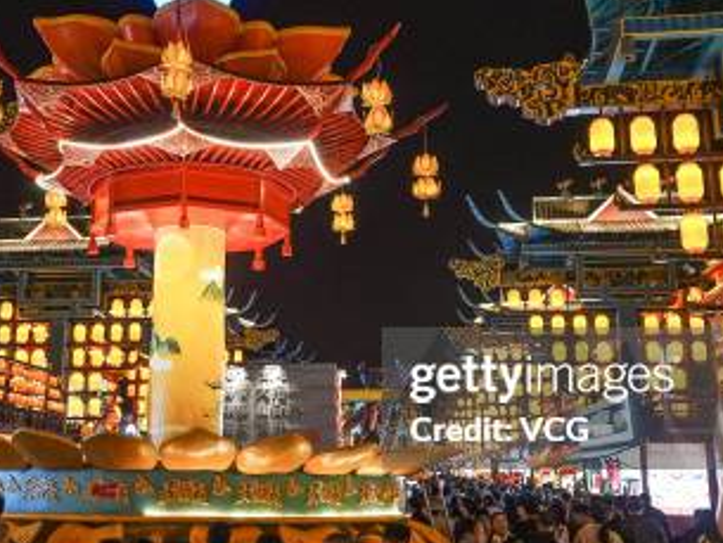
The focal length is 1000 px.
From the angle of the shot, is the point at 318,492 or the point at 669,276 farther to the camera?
the point at 669,276

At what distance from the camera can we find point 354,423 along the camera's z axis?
163 feet

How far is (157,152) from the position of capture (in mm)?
13513

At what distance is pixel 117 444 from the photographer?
35.8 feet

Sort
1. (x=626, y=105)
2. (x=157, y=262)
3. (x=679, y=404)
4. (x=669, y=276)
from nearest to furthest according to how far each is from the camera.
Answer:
(x=157, y=262), (x=626, y=105), (x=679, y=404), (x=669, y=276)

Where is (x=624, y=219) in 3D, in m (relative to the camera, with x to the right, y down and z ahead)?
(12.04, -2.44, 47.73)

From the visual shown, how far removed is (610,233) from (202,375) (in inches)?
1452

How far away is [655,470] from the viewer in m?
34.2

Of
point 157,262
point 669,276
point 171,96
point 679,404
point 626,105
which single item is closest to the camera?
point 171,96

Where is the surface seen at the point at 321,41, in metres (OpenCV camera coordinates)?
(-0.56, -3.16, 13.63)

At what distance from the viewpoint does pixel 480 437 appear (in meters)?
18.5

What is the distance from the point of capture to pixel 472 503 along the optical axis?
54.4 ft

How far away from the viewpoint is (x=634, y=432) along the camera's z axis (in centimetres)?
2950

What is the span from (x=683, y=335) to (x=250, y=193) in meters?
14.6

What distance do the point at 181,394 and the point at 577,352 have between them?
122 feet

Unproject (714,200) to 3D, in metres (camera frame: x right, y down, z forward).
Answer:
(8.51, -1.75, 25.32)

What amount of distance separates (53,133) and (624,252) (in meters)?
37.8

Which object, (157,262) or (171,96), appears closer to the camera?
(171,96)

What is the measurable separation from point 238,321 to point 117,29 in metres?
58.1

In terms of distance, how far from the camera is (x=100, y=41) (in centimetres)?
1321

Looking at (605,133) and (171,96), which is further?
(605,133)

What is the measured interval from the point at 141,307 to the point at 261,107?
1821 inches

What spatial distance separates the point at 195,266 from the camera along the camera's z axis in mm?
13919
